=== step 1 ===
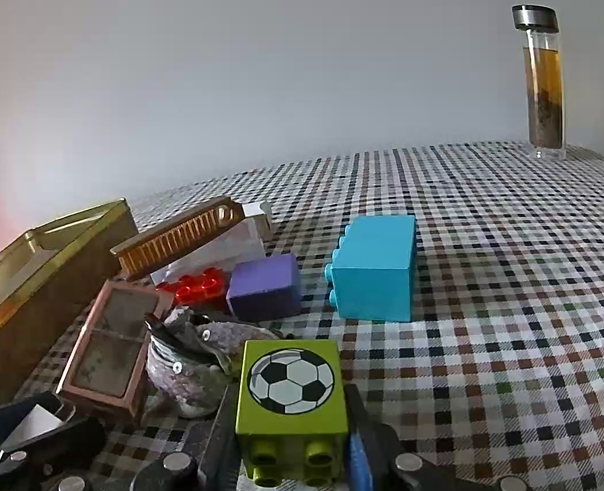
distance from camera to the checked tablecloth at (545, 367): 5 in
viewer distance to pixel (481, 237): 9 in
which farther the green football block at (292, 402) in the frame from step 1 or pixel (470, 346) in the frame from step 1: Pixel (470, 346) in the frame from step 1
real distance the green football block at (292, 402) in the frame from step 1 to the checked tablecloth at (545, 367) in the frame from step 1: 4 in
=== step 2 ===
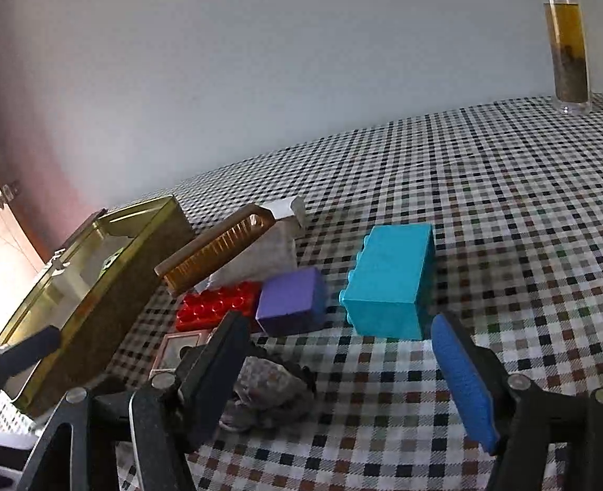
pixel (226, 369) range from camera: 4 in
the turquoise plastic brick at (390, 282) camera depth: 6 in
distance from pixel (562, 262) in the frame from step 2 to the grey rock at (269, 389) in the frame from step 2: 7 in
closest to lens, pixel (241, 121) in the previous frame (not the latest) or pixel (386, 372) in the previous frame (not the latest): Pixel (386, 372) in the previous frame (not the latest)
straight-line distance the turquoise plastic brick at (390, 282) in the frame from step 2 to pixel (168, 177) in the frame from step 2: 23 in
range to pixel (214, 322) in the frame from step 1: 6 in
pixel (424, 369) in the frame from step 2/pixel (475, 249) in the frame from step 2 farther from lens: Pixel (475, 249) in the frame from step 2
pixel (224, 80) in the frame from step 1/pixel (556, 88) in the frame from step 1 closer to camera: Pixel (556, 88) in the frame from step 1
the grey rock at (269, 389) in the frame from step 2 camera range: 5 in
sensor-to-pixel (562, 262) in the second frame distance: 6 in
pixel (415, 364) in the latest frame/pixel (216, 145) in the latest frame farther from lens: Pixel (216, 145) in the latest frame
